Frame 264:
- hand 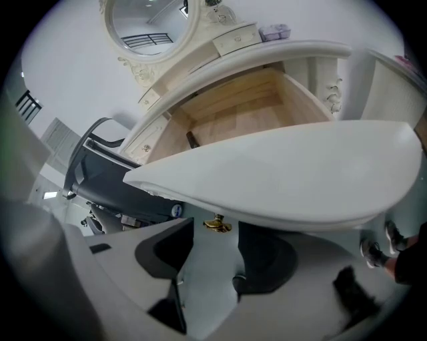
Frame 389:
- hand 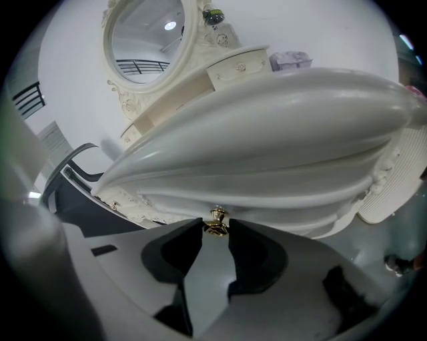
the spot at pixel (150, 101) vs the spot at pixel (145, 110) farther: the spot at pixel (150, 101)
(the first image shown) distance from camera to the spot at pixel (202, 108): 0.275m
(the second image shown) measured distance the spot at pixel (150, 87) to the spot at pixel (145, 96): 0.057m
